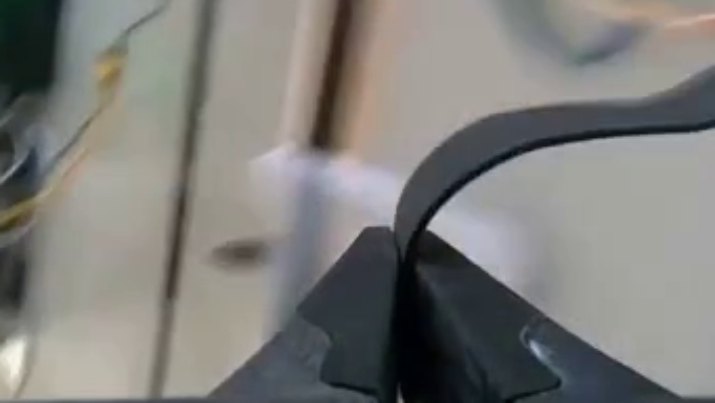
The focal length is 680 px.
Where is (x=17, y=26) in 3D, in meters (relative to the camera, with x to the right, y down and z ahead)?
(-1.255, -0.645, 2.412)

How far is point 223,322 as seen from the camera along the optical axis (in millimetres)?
1896

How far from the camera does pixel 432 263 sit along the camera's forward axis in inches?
3.63

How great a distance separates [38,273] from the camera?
2.65 m

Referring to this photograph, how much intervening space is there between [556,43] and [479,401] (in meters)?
0.30

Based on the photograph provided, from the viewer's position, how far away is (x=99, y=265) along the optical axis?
7.635 ft

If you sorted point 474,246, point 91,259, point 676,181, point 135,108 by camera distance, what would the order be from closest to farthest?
point 676,181 < point 474,246 < point 135,108 < point 91,259

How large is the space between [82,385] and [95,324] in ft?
0.82

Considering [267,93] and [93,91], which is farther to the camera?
[93,91]

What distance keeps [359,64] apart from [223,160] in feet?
4.89

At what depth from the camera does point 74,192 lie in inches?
96.11

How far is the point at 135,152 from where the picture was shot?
2167mm

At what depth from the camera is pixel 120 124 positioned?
2221 millimetres

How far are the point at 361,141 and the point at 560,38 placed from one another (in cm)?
14.0

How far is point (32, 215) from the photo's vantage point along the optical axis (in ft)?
8.75

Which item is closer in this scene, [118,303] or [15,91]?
[118,303]

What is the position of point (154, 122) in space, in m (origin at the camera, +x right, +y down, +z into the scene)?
(-0.636, -0.247, 2.089)
